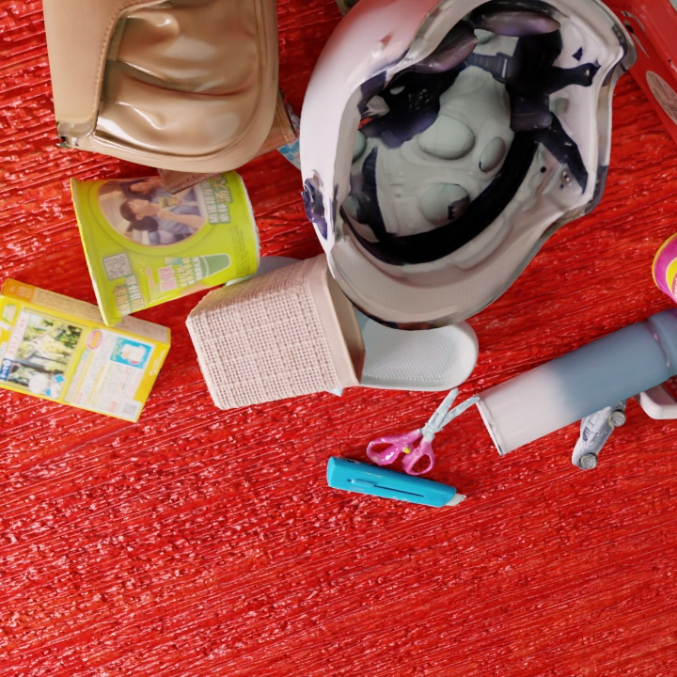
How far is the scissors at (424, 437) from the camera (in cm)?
83.3
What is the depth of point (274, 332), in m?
0.61
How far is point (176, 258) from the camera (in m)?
0.59
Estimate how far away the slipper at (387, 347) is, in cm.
74.4
